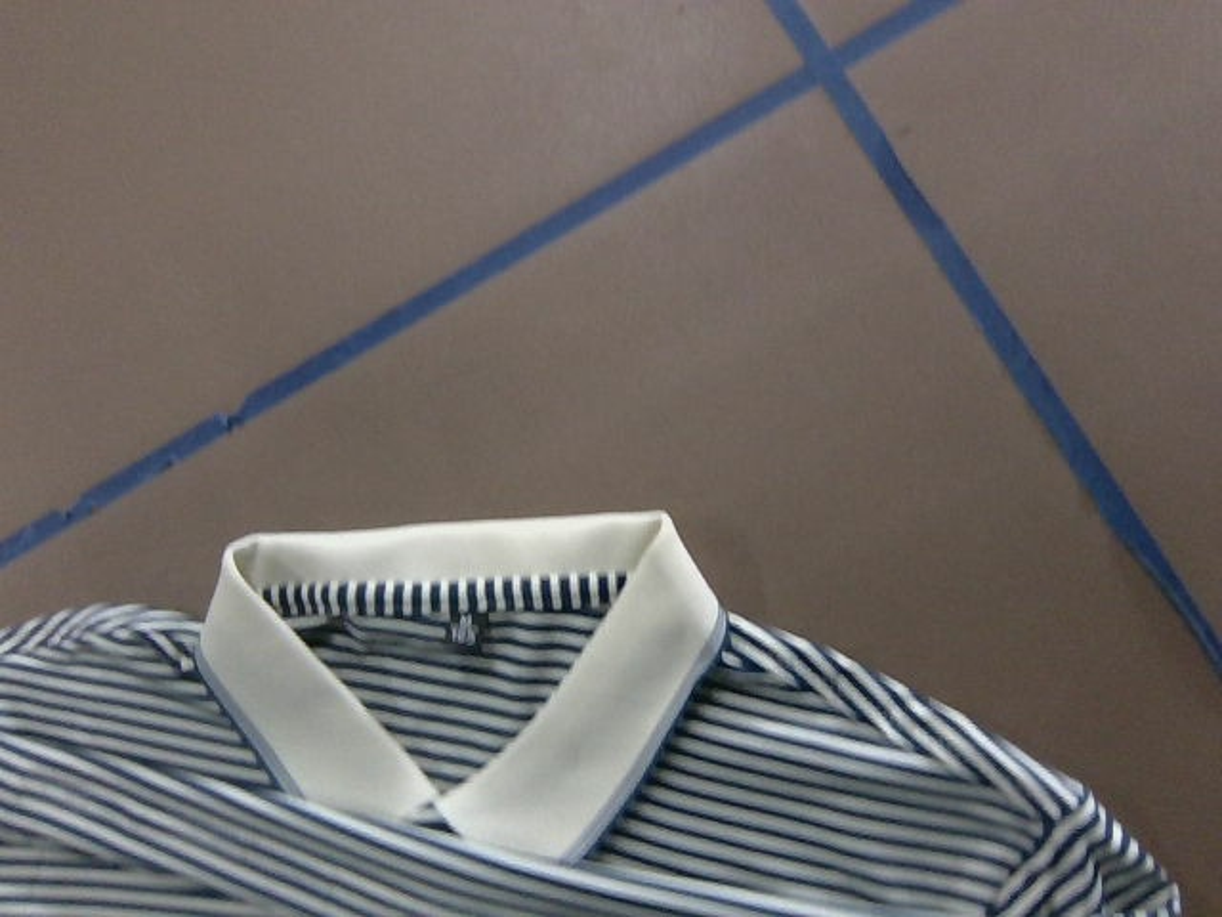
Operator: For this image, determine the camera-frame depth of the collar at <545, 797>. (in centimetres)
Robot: 30.4
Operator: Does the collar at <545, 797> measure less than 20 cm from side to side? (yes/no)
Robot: Yes.
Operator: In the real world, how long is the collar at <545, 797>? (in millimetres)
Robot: 170
